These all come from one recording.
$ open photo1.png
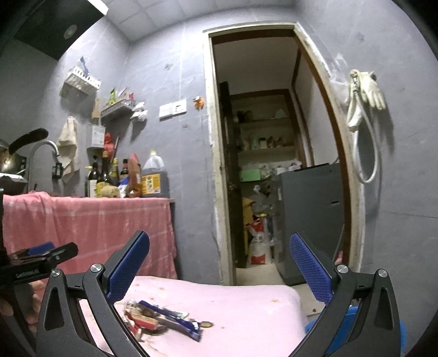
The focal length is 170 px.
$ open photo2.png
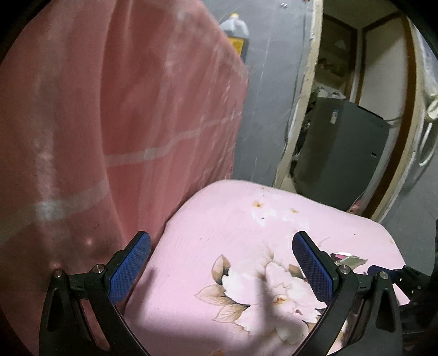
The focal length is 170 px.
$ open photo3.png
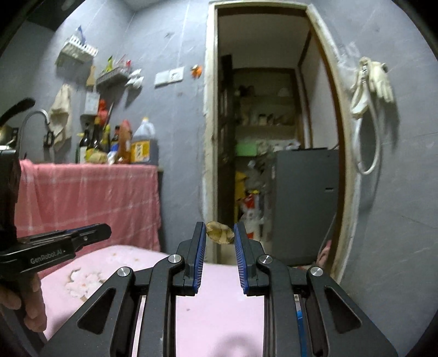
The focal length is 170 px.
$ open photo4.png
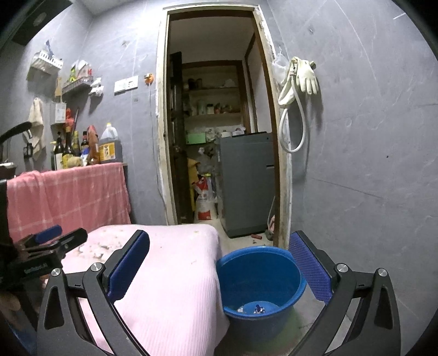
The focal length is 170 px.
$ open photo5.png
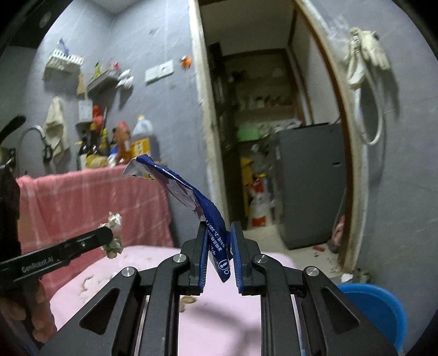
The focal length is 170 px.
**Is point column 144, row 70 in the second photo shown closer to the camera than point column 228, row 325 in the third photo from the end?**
yes

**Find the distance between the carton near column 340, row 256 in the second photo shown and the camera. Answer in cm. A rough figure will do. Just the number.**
18

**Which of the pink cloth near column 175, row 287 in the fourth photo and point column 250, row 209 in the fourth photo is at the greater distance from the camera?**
point column 250, row 209 in the fourth photo

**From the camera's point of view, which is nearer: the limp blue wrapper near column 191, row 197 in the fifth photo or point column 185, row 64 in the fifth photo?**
limp blue wrapper near column 191, row 197 in the fifth photo

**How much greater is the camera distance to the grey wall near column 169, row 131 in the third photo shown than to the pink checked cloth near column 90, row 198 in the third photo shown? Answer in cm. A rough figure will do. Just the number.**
41

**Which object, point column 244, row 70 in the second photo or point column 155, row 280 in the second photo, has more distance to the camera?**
point column 244, row 70 in the second photo

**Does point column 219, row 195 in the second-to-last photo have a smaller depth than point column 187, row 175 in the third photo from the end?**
no

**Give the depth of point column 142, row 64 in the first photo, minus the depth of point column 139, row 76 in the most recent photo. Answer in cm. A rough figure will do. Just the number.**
24

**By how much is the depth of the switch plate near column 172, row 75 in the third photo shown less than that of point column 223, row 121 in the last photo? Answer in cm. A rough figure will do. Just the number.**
74

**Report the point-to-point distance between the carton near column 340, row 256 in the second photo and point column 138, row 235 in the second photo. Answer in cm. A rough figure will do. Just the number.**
25

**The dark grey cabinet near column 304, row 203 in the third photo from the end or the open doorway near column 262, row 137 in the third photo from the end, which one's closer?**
dark grey cabinet

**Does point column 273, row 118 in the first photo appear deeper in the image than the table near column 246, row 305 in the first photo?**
yes

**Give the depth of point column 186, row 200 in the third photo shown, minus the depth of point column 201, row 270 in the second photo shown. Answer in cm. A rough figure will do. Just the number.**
64

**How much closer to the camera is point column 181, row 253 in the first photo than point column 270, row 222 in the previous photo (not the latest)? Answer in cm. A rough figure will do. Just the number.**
55

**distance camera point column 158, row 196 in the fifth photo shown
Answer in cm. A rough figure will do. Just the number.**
69

